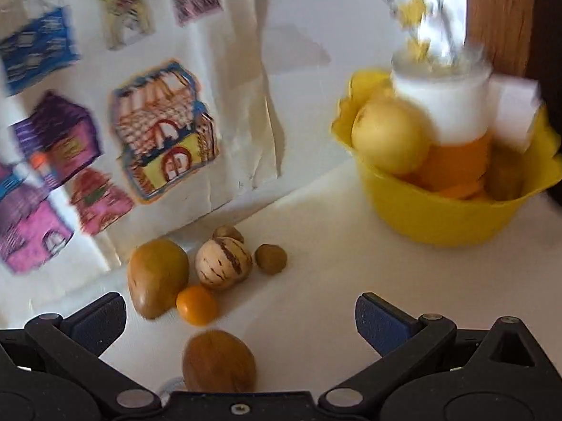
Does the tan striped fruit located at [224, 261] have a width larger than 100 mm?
no
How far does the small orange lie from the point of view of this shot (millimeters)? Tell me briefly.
It's about 279 mm away.
